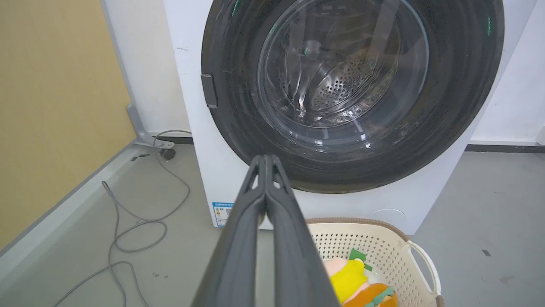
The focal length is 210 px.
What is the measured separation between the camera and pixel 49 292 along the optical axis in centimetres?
53.0

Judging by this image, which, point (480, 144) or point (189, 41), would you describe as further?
point (480, 144)

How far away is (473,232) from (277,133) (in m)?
0.738

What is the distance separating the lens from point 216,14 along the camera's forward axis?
0.315 meters

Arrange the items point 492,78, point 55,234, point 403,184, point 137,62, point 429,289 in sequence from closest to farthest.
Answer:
point 492,78, point 429,289, point 403,184, point 55,234, point 137,62

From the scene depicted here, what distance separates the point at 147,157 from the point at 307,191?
0.901m

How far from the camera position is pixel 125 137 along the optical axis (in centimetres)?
99.3

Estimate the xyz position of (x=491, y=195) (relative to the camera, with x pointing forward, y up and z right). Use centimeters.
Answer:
(78.9, -16.5, 85.1)

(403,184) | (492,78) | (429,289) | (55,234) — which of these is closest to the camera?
(492,78)

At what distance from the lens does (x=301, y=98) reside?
46.6cm

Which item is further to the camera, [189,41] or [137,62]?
[137,62]

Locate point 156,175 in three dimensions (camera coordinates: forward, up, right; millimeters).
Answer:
(952, -99, -528)

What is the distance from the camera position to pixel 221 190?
0.570 m

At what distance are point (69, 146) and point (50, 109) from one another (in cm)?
14.2

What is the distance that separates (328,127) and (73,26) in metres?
0.963

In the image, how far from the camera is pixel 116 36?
0.893 metres

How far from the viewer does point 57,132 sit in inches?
26.94

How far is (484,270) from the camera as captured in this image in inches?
22.21

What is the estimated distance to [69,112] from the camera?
718 mm

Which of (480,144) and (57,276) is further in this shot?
(480,144)

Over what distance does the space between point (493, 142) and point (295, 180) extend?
115.2 cm

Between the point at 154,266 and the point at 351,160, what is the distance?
0.612 metres

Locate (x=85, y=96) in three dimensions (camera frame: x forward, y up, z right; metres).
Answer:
(0.776, 0.218, -0.723)
